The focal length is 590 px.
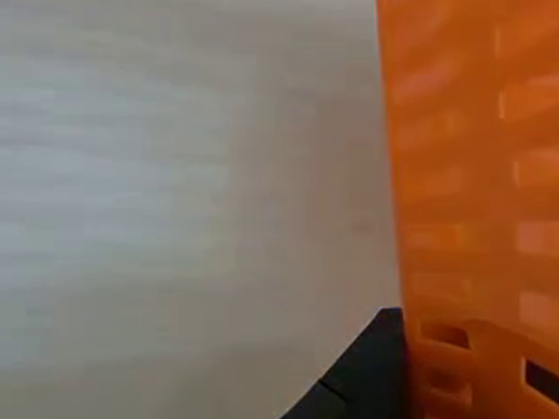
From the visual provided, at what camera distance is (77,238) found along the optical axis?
133mm

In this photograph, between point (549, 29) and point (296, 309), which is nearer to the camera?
point (549, 29)

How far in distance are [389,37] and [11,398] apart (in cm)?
10.1

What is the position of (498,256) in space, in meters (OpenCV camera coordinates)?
(0.027, 0.006, 0.069)

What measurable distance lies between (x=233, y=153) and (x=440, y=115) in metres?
0.071

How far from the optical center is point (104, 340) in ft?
0.432

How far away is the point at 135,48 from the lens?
0.140m

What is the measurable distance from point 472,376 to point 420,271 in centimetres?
1.9

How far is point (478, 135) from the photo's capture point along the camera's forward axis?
0.238ft

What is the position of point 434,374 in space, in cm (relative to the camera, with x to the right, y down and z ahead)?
(2.3, 2.4, 8.2)

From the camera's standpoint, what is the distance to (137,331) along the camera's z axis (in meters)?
0.134

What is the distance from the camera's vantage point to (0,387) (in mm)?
126

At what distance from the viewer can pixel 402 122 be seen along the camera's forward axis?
91 millimetres

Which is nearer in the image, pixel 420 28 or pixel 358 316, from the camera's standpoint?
pixel 420 28

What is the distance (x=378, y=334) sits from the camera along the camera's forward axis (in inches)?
3.55

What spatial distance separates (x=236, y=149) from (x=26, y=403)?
0.069 metres

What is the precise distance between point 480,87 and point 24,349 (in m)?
0.104

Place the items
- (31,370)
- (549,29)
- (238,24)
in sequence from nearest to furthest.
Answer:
(549,29) → (31,370) → (238,24)

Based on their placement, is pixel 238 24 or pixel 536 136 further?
pixel 238 24

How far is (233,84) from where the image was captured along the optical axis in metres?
0.146

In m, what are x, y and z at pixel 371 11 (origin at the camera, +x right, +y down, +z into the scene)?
(0.025, -0.053, 0.158)

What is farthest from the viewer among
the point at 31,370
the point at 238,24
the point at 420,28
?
the point at 238,24

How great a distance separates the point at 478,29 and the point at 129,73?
89mm
